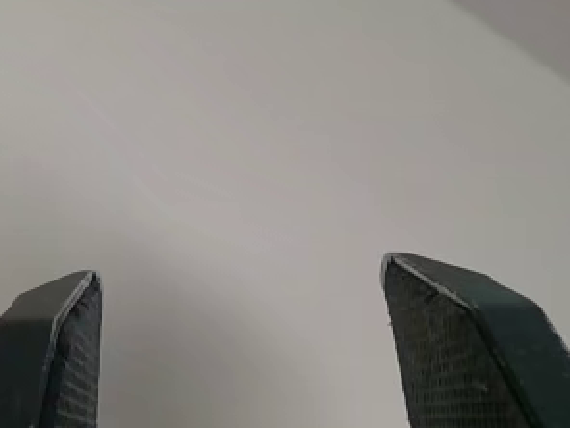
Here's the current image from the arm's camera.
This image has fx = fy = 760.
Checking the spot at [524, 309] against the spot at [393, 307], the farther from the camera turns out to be the spot at [393, 307].
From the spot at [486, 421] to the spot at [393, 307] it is 0.031 metres.
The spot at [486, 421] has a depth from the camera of 0.072 metres.
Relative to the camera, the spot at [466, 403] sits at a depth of 0.076 metres.
